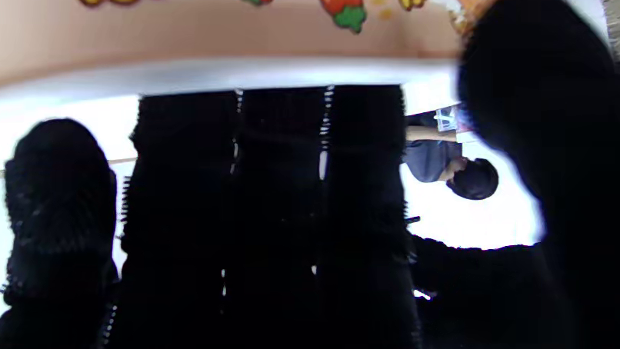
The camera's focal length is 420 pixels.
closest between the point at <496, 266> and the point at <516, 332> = the point at <516, 332>
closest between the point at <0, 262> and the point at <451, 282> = the point at <451, 282>
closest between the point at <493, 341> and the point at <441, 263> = the point at <493, 341>
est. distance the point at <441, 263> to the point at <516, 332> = 2.5 inches
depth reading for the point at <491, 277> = 11.7 inches
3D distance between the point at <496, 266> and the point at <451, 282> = 1.2 inches
